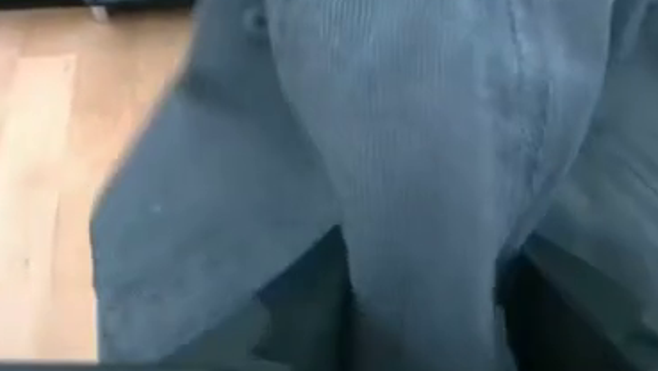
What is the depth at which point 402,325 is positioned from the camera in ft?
0.29

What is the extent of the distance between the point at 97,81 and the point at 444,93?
44.9 centimetres

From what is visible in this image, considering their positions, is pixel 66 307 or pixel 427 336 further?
pixel 66 307

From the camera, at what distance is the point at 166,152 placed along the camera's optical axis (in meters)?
0.12

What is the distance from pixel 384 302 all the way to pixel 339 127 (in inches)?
1.07

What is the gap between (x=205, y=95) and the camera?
0.11 meters

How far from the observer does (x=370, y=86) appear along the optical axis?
83 millimetres

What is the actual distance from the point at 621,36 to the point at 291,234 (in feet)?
0.23

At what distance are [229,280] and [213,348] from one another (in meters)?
0.05

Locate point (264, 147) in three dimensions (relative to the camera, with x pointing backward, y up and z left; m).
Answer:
(-0.110, 0.007, 0.012)

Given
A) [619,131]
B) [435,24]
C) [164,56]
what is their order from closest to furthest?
[435,24]
[619,131]
[164,56]

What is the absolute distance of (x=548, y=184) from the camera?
0.09 metres

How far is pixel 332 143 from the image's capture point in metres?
0.09

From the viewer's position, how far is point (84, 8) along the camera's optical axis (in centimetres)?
52.1

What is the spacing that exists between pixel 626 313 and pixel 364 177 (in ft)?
0.13

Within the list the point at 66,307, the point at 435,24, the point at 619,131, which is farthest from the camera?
the point at 66,307

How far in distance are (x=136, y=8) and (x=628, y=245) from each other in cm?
50.3

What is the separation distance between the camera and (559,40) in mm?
82

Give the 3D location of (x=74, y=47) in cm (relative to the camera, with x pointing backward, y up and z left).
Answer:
(-49.6, 11.6, 21.2)

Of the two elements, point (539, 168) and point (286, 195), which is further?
point (286, 195)

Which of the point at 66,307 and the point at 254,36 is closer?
the point at 254,36

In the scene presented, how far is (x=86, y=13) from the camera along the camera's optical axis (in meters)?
0.52

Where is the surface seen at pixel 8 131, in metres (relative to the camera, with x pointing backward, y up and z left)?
(-0.447, 0.041, 0.238)
